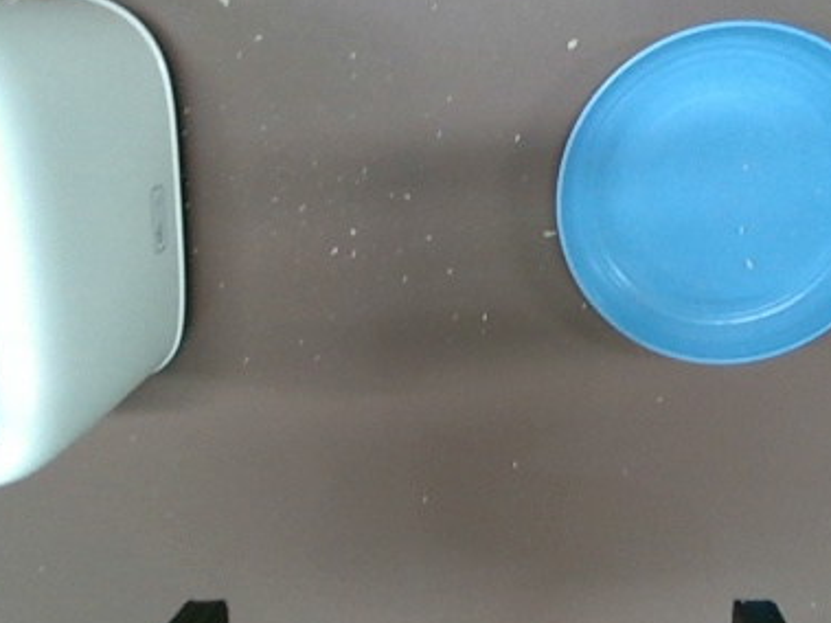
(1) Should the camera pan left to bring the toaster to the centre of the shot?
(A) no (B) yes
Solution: (B) yes
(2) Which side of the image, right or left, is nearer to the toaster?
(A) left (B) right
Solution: (A) left
